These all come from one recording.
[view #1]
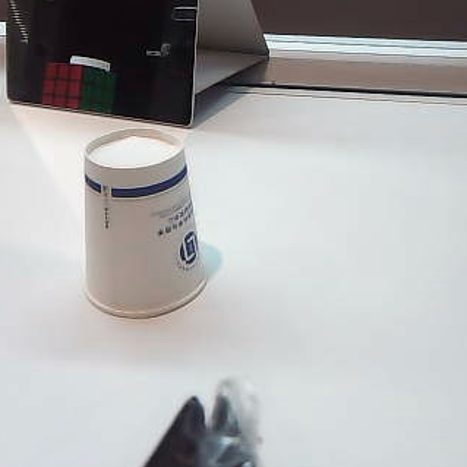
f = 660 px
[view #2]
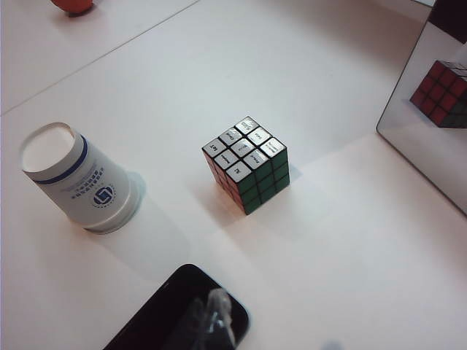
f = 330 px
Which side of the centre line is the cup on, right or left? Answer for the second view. left
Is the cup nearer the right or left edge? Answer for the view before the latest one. left
